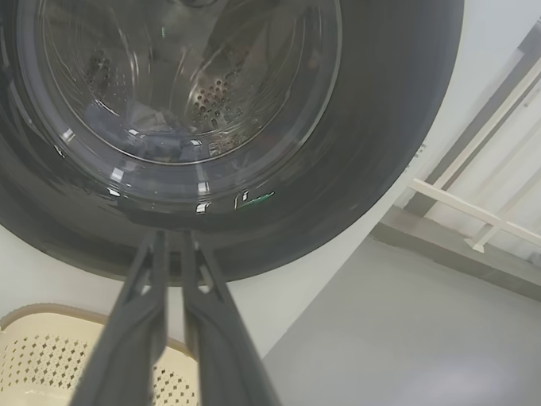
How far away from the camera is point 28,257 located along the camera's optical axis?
41.5 cm

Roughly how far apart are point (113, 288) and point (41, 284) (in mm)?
90

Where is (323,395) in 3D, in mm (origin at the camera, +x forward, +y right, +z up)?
(771, 101, -369)

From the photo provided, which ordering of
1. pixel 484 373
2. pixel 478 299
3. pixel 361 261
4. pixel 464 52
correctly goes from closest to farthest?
pixel 464 52 → pixel 484 373 → pixel 361 261 → pixel 478 299

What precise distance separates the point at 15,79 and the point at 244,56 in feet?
0.703

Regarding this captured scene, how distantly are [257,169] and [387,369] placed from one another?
28.90 inches

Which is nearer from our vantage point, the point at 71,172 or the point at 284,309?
the point at 71,172

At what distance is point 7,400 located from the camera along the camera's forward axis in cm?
43.5

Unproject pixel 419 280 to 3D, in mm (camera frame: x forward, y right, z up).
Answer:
(1496, 517, -278)

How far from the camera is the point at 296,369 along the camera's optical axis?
31.12 inches

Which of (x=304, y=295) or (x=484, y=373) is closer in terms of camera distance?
(x=304, y=295)

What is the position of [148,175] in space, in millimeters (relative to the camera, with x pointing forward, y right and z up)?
(406, -130, 30)

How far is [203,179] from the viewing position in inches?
16.67

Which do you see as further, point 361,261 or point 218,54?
point 361,261

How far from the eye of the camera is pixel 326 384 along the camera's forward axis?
0.799m

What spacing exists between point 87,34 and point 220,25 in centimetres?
12.1

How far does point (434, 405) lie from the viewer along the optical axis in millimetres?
936

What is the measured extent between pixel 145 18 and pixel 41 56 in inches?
4.05

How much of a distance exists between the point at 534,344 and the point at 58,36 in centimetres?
177.3

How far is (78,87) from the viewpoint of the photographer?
340mm

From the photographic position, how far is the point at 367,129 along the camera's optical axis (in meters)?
0.399

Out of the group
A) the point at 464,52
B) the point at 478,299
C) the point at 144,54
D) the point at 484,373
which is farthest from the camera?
the point at 478,299

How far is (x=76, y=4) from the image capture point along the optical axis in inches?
12.01
